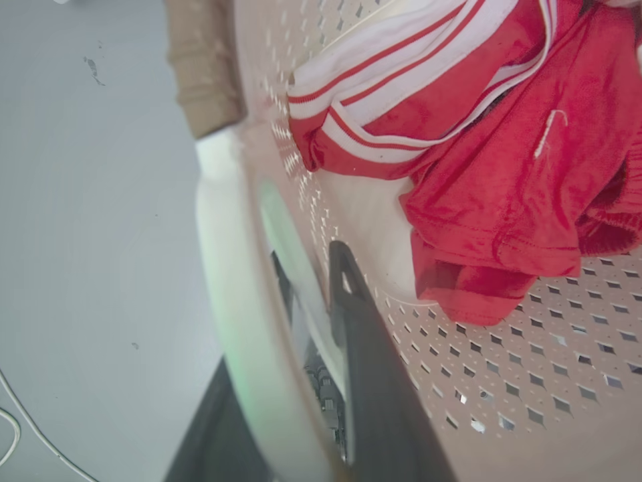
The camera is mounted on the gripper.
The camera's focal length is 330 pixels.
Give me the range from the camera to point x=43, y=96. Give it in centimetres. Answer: 43.9 cm
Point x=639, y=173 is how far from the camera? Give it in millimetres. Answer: 187 mm
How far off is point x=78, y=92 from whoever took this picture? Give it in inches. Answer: 17.3 in
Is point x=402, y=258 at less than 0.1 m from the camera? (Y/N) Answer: N
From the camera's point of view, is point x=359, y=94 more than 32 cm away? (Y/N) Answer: N
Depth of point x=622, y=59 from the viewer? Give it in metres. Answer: 0.179 m
